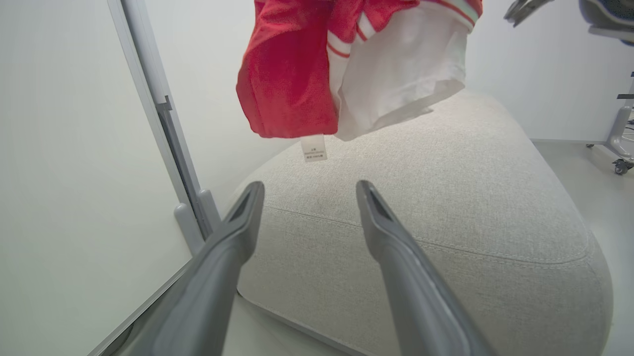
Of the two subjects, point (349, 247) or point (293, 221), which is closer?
point (349, 247)

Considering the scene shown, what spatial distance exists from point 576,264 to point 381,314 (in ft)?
0.712

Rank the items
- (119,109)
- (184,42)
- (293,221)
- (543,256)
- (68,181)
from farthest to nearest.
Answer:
(184,42) > (119,109) > (68,181) > (293,221) > (543,256)

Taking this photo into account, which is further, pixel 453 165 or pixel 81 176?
pixel 81 176

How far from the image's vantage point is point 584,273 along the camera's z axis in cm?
22.4

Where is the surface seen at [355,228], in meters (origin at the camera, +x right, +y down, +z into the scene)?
(0.050, 0.076, 0.315)

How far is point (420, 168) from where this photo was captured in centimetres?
37.1

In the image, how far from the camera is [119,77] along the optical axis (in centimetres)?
46.1

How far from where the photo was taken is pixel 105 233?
0.459 m

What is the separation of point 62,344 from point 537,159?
882 millimetres

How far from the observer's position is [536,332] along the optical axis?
8.99 inches

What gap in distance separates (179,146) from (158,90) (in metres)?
0.137

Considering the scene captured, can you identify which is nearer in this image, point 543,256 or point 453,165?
point 543,256

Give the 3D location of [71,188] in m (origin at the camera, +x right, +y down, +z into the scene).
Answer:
(-0.433, 0.032, 0.405)

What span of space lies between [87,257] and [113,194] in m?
0.126

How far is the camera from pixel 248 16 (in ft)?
2.443

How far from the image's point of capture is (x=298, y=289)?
0.375m

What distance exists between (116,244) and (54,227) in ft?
0.373

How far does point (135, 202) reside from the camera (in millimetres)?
510

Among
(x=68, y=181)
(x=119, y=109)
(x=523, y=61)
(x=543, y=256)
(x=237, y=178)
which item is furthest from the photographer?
(x=523, y=61)

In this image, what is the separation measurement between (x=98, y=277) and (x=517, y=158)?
2.573 ft

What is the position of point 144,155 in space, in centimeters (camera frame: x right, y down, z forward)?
(-37.8, -3.4, 52.0)

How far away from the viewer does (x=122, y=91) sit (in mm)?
467
